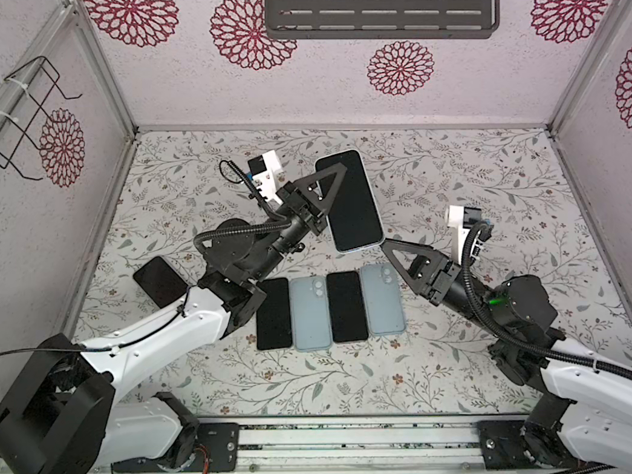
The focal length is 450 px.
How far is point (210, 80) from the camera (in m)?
1.15
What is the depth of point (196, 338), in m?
0.56
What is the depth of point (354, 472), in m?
0.74
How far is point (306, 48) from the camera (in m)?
1.10
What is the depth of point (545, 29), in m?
1.06
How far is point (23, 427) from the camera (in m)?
0.43
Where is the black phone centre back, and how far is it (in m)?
(349, 318), 0.889 m
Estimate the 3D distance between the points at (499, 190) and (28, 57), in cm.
105.0
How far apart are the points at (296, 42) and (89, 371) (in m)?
0.83
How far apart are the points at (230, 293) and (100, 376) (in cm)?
20.0
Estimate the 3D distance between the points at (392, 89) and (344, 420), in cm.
78.6
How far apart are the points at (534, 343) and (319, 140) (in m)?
0.75
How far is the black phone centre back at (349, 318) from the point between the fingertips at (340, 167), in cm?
36.4
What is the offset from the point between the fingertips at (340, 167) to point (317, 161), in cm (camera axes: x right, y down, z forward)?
-3.6, -0.9, 0.0
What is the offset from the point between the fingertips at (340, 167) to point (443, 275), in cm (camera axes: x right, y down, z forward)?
13.5, 14.6, -7.7
